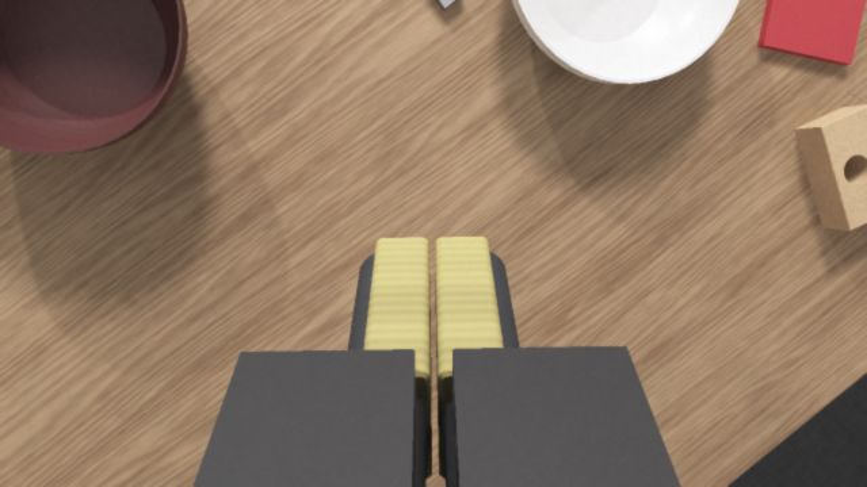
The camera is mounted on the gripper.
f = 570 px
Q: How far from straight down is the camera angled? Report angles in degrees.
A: 11
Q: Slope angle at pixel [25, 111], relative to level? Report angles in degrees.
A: 54
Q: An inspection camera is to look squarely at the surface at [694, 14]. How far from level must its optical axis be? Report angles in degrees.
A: 43
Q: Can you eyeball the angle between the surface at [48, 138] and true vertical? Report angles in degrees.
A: 24
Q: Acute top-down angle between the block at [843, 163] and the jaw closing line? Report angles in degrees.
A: 68
